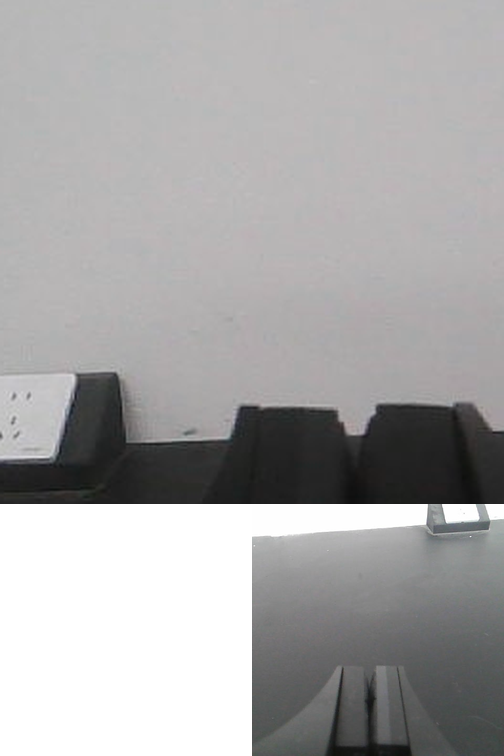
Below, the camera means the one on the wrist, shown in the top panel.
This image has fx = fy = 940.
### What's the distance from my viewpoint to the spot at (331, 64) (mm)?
785 mm

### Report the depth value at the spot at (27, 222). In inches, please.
33.5 in

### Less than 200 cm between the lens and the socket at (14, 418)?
yes

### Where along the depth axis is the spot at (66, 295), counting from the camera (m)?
0.859 m

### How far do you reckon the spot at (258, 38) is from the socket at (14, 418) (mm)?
380 mm

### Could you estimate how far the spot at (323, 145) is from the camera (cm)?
80.0 cm

